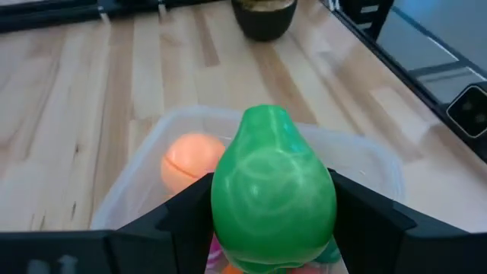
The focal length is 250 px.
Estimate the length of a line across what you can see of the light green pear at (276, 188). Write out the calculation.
Real size ≈ 4.0 cm
Edge pixels: (210, 193), (333, 185)
Apparent size = √((333 − 210)² + (193 − 185)²) = 123 px
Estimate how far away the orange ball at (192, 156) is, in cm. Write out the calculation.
Real size ≈ 5.1 cm
Edge pixels: (161, 175), (219, 140)
Apparent size = √((219 − 161)² + (175 − 140)²) = 68 px
Distance = focal length × real size ÷ apparent size = 250 × 5.1 ÷ 68 = 18.8 cm
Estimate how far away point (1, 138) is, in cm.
29.5
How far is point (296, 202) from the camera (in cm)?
6.9
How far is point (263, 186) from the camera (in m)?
0.070
